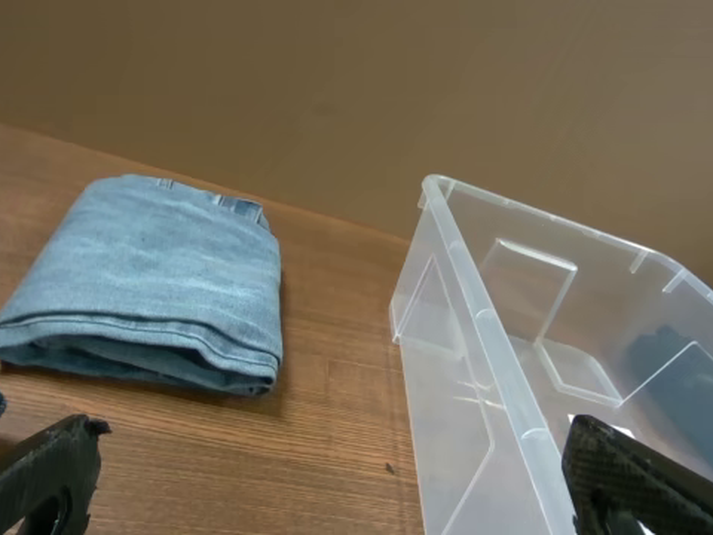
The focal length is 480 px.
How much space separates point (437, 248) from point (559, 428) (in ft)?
0.66

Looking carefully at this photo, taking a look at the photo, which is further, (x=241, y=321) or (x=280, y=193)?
(x=280, y=193)

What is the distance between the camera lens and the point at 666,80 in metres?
0.55

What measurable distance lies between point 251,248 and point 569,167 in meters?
0.41

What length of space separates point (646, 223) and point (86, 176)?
68.7cm

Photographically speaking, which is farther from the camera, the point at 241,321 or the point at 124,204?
the point at 124,204

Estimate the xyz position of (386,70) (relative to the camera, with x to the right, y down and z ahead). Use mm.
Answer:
(32, -213, 523)

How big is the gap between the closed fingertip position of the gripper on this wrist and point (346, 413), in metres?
0.26

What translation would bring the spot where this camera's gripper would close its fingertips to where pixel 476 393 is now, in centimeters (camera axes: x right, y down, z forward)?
(6.4, 2.8, 14.5)

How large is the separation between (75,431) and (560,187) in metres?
0.62

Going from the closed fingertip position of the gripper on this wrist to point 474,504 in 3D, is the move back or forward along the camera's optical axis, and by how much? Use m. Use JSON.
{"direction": "forward", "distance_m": 0.126}

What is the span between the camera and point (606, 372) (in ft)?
1.68

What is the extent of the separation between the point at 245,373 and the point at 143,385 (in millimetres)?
68

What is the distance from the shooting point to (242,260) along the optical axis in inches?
15.40

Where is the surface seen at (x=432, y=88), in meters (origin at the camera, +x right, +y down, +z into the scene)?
(0.083, -0.197, 0.536)

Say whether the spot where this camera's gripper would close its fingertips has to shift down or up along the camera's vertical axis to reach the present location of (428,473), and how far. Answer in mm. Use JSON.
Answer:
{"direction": "down", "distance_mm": 92}

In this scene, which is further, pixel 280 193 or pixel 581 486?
pixel 280 193

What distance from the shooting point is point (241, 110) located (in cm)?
53.6

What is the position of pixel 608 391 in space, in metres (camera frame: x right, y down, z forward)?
(0.250, 0.124, 0.488)

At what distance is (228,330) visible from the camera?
12.05 inches

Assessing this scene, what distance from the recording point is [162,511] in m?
0.24

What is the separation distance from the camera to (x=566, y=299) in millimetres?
515

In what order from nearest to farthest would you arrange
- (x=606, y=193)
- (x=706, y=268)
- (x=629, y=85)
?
(x=629, y=85)
(x=606, y=193)
(x=706, y=268)

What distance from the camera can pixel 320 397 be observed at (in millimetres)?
348

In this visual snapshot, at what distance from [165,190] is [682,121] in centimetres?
58.0

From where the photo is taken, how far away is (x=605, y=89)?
21.65 inches

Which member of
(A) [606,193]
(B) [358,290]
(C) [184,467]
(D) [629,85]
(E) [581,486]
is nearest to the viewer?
(E) [581,486]
